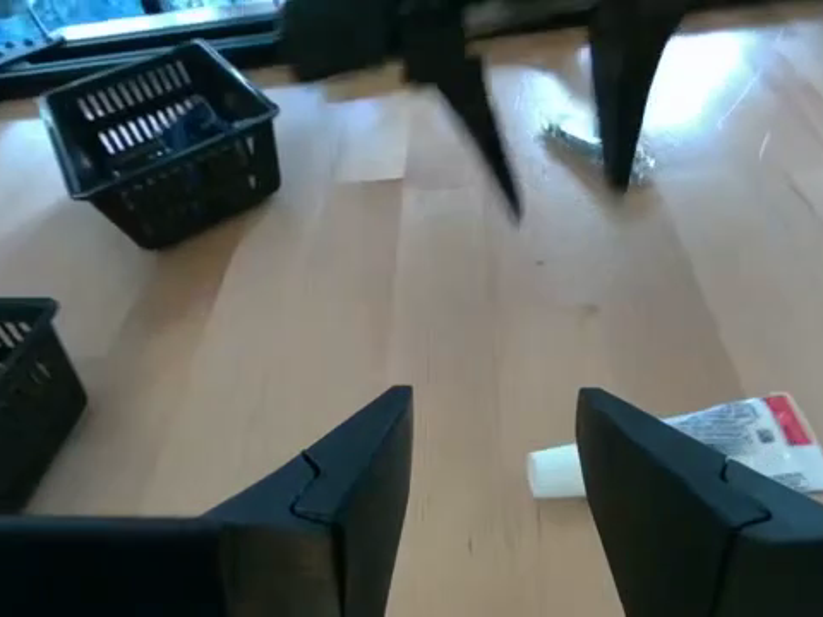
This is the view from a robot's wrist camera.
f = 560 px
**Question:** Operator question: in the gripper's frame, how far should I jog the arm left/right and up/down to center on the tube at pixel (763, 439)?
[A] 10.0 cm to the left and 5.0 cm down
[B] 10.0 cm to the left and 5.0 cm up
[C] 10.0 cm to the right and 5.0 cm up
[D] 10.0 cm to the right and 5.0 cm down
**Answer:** [D] 10.0 cm to the right and 5.0 cm down

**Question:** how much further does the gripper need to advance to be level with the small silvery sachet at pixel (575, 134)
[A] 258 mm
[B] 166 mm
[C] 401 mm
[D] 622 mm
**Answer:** [A] 258 mm

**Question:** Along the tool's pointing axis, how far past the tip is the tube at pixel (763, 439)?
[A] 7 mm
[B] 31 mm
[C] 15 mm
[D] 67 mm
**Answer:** [D] 67 mm

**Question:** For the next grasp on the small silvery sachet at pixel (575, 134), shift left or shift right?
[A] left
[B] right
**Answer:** [B] right

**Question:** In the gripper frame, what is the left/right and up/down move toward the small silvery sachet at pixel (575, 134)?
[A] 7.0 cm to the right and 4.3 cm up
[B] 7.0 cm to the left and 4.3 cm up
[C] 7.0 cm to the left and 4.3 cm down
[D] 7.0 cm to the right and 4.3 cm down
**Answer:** [A] 7.0 cm to the right and 4.3 cm up

